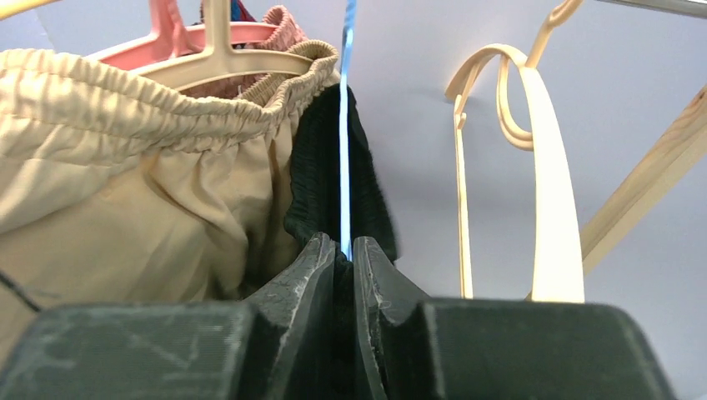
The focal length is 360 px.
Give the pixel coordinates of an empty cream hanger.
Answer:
(542, 167)

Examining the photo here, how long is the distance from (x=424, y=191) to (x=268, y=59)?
1.117 feet

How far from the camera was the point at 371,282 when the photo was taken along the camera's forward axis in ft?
0.302

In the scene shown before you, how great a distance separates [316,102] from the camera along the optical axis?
296 mm

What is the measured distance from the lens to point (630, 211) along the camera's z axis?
0.802 ft

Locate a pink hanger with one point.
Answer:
(179,37)

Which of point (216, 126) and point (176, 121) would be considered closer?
point (176, 121)

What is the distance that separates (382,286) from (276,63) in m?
0.230

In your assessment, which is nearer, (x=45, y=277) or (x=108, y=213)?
(x=45, y=277)

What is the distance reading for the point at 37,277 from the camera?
0.152 metres

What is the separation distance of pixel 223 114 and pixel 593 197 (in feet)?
1.502

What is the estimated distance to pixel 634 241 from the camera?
45.6 centimetres

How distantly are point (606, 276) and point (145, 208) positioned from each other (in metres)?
0.575

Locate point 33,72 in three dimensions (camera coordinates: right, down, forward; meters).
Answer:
(-0.111, -0.044, 0.125)

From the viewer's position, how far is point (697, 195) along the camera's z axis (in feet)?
1.300

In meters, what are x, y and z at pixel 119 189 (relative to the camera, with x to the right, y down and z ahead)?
(-0.119, -0.005, 0.183)

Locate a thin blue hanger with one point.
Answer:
(345, 125)

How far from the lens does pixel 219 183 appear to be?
23.8 centimetres

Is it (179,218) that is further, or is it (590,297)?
(590,297)

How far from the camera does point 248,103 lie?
210 millimetres
